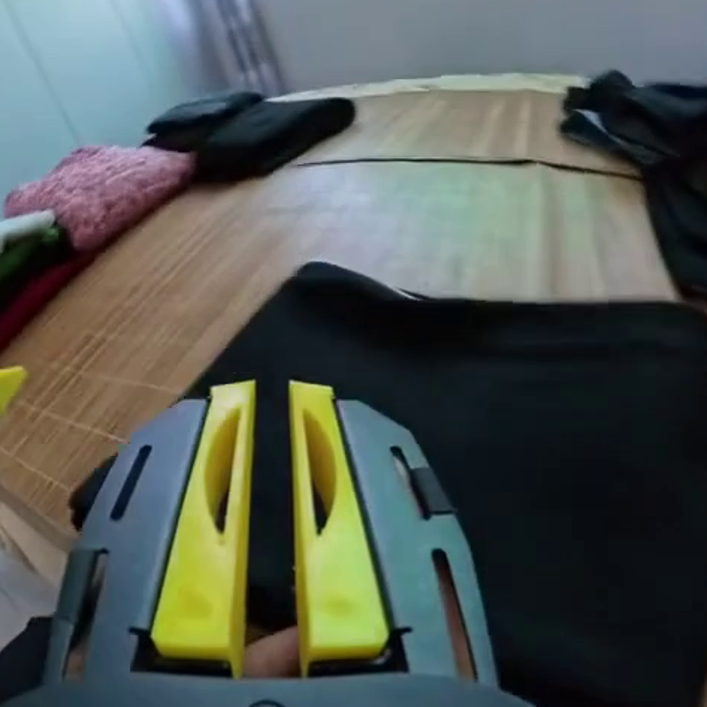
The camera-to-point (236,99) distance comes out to 118 centimeters.
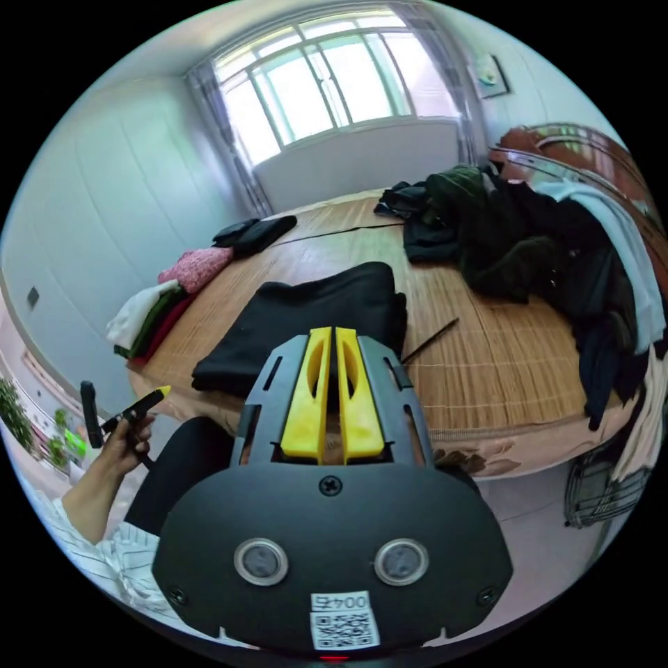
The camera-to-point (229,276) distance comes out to 100 centimeters.
